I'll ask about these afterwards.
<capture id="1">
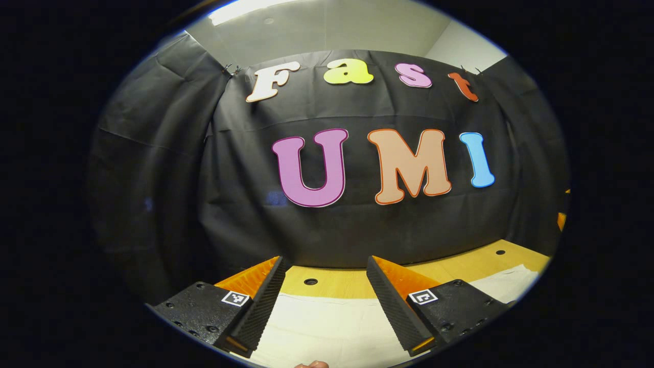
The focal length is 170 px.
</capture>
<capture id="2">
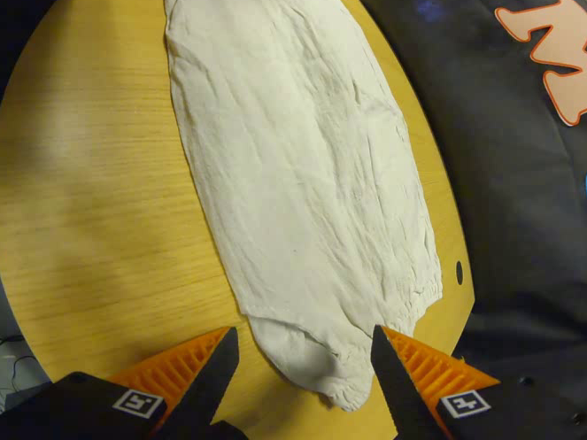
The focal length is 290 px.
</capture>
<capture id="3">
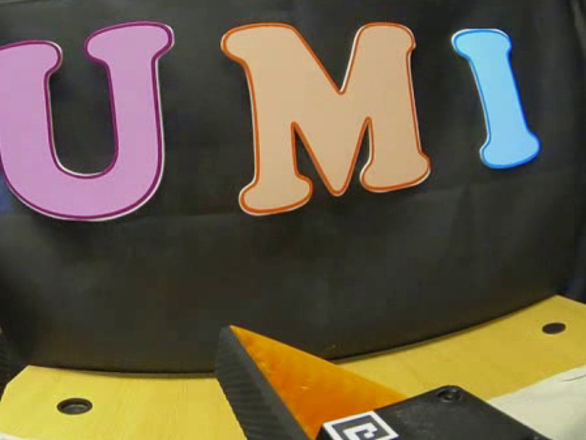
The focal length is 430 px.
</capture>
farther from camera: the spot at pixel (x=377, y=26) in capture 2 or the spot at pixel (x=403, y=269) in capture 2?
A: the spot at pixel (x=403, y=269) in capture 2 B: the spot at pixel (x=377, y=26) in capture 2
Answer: B
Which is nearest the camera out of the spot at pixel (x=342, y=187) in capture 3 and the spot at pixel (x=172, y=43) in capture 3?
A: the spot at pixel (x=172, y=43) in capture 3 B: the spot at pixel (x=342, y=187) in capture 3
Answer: A
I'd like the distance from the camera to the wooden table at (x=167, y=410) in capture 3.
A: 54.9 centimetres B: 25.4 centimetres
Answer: A
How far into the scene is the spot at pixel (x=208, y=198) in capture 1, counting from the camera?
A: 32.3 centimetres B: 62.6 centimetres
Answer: B
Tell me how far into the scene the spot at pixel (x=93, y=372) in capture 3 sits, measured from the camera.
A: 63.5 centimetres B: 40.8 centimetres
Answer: A
